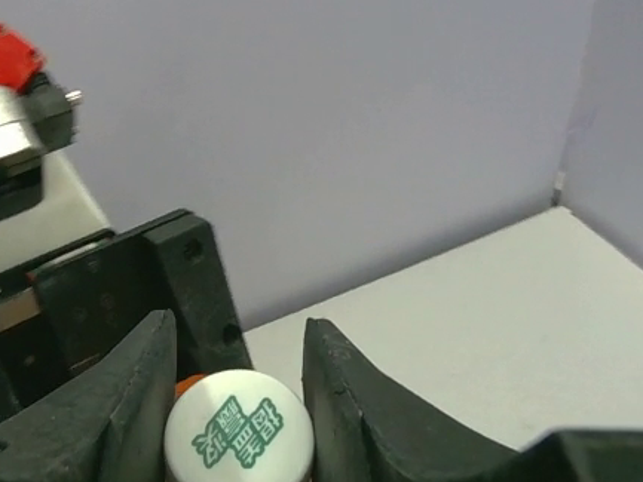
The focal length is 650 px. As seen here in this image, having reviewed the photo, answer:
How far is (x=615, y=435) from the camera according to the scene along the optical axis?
0.118 ft

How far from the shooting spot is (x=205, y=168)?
0.700 metres

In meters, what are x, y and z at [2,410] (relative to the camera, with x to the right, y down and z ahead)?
(-0.096, 0.051, 0.183)

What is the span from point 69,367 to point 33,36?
0.436 metres

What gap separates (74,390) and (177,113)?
1.913 feet

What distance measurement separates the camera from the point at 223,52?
24.78 inches

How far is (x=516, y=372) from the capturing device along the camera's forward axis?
0.805 m

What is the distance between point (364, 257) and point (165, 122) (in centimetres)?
36.8

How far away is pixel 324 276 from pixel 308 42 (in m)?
0.340

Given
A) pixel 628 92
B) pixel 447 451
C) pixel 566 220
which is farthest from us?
pixel 566 220

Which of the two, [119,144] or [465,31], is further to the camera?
[465,31]

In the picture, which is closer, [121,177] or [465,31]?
[121,177]

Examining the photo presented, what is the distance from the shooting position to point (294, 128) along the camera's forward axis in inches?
28.46

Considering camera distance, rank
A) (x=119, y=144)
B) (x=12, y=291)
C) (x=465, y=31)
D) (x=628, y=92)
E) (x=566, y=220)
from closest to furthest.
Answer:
(x=12, y=291)
(x=119, y=144)
(x=465, y=31)
(x=628, y=92)
(x=566, y=220)

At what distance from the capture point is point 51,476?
0.181 feet

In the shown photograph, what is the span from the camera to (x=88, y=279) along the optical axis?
200 mm

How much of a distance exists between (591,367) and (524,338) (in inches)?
3.20

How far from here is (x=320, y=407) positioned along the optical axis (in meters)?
0.118

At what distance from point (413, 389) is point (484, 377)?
8.7 centimetres

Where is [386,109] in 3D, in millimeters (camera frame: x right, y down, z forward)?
(74, -154, 769)

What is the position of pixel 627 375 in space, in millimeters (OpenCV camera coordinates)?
(356, 159, 792)

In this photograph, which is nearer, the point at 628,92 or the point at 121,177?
the point at 121,177

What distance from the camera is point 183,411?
12.4 centimetres
